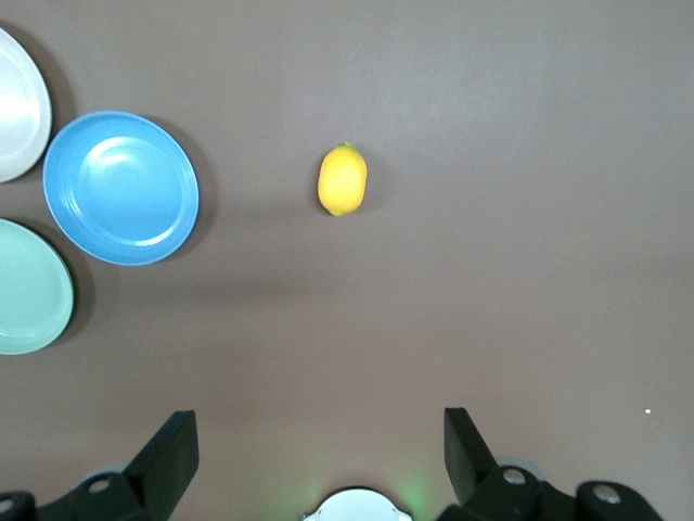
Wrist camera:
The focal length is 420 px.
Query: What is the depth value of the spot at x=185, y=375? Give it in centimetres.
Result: ~63.9 centimetres
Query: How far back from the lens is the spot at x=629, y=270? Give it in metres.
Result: ~0.609 metres
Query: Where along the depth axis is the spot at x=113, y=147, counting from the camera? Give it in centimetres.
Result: ~55.0 centimetres
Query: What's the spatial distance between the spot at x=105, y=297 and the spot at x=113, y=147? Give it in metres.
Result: ~0.216 metres
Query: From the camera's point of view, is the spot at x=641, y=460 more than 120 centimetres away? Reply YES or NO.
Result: NO
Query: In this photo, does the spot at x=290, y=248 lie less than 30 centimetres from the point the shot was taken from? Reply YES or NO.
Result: NO
